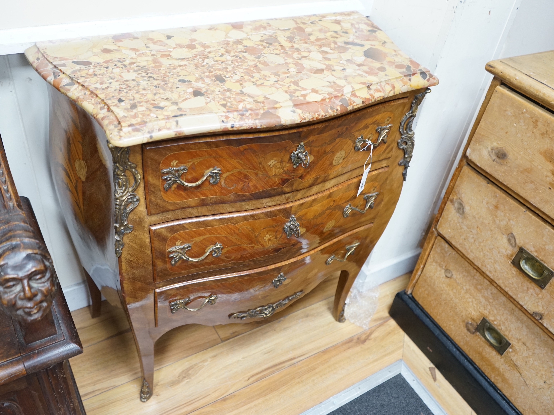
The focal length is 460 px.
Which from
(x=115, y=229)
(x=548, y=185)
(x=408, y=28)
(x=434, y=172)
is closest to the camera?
(x=115, y=229)

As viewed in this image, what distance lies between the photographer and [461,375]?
133 cm

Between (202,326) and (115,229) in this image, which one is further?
(202,326)

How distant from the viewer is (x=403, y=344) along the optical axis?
1472 mm

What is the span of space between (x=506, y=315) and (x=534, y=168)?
40 centimetres

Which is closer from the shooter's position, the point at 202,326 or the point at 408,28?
the point at 408,28

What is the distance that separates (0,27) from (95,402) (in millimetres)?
925

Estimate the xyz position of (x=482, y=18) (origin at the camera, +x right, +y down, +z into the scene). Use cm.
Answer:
(48, -44, 108)

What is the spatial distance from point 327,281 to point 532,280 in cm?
70

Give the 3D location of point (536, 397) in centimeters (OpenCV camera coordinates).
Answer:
(64, 47, 115)

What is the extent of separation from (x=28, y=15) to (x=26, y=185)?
415 mm

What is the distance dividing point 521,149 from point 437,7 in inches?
14.7

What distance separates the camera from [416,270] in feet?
4.63

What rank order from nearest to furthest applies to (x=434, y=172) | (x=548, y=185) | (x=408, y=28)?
(x=548, y=185)
(x=408, y=28)
(x=434, y=172)

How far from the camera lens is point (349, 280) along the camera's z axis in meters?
1.34

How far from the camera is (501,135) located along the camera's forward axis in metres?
1.03

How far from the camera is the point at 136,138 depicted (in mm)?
654

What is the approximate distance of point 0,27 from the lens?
0.86 m

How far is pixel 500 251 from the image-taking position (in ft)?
3.66

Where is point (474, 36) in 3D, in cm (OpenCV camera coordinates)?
(47, -41, 111)

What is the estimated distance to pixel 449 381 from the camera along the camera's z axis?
4.55 ft

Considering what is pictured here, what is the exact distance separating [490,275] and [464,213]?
0.17m

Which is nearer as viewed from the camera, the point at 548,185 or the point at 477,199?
the point at 548,185
